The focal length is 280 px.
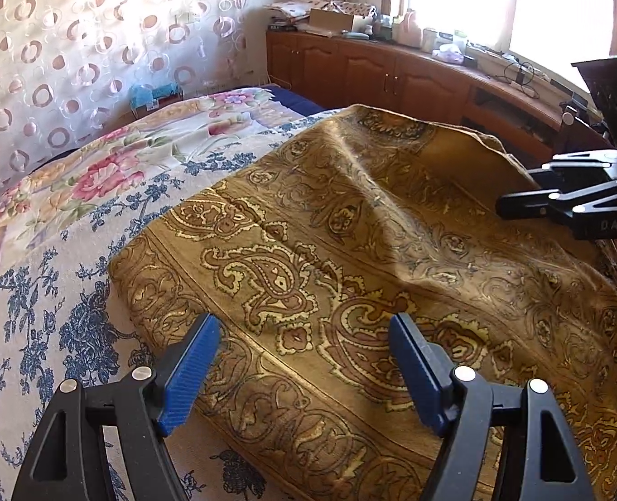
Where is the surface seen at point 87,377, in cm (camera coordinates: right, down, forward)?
(-11.2, 6.6, 9.8)

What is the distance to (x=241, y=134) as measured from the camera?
0.802 meters

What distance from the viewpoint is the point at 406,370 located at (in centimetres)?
8.7

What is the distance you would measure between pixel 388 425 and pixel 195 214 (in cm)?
15.9

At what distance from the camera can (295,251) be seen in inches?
6.06

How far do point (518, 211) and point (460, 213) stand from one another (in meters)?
0.047

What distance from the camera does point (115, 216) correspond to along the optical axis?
17.1 cm

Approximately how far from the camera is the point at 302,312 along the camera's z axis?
0.426ft

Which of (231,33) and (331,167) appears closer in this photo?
(331,167)

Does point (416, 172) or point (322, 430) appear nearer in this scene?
point (322, 430)

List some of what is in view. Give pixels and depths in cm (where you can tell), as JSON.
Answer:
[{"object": "wooden cabinet", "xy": [378, 69], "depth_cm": 110.3}, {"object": "golden-brown paisley cloth", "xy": [355, 233], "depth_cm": 16.0}, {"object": "blue-flowered sheet", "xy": [38, 305]}]

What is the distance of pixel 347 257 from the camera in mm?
152

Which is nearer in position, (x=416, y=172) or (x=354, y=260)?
(x=354, y=260)

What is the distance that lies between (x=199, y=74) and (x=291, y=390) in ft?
6.165

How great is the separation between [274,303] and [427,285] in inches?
3.07

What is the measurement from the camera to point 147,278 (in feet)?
0.443

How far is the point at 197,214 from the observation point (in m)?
0.169

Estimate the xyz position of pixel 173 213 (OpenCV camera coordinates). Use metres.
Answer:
(-0.089, -0.024, 0.168)
